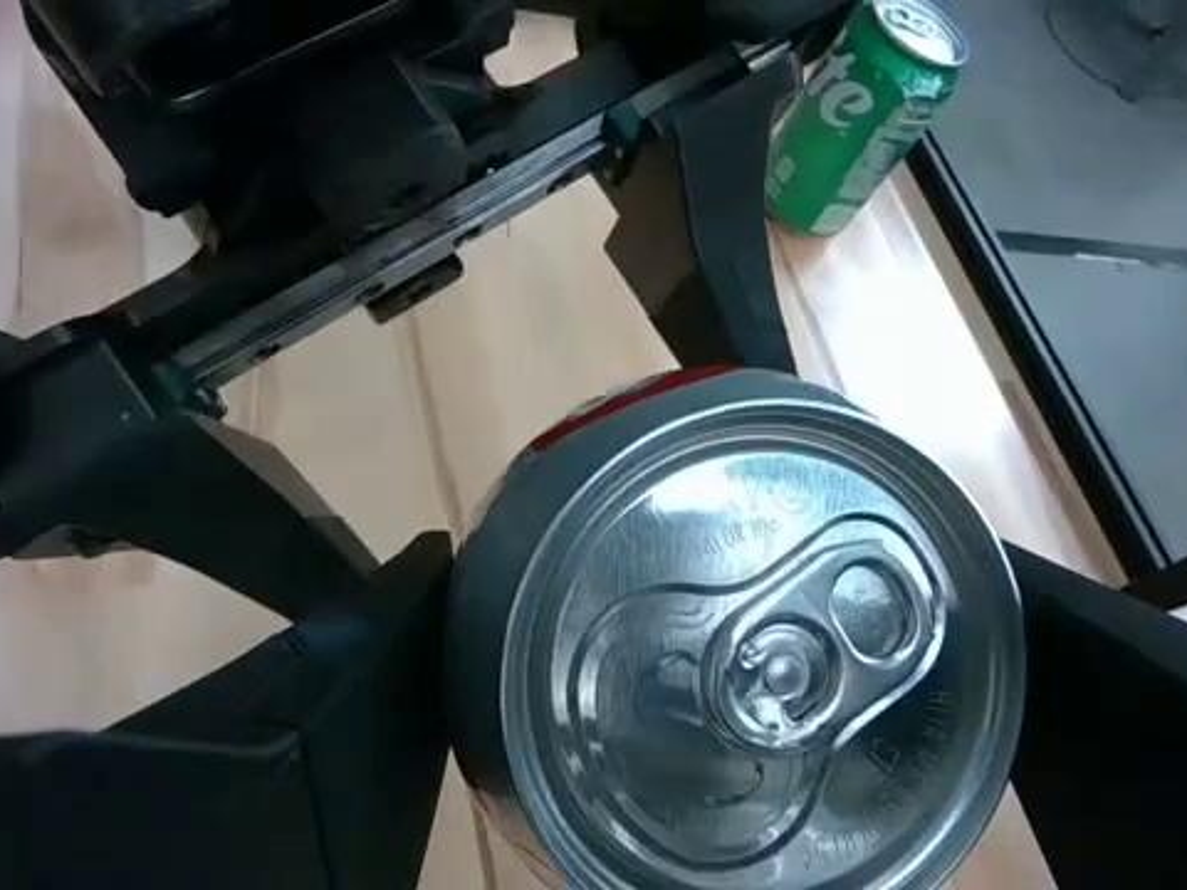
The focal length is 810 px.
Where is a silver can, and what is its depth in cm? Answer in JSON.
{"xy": [733, 671], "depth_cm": 8.2}
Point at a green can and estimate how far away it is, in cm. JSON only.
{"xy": [881, 82], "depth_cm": 38.1}
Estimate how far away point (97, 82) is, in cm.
9.5
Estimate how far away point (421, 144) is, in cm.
11.5
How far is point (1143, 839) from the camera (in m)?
0.070
